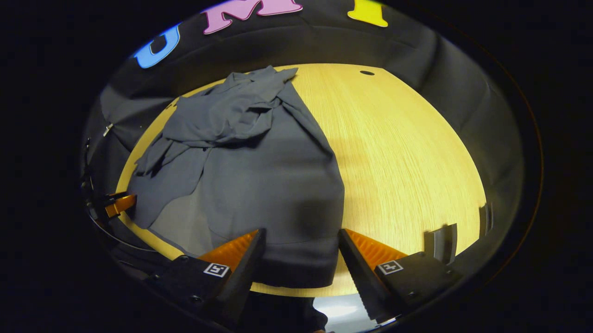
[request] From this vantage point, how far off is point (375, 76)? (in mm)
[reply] about 377 mm
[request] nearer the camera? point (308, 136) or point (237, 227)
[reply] point (237, 227)
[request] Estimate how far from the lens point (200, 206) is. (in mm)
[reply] about 170 mm
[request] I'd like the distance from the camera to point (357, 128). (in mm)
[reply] about 231 mm
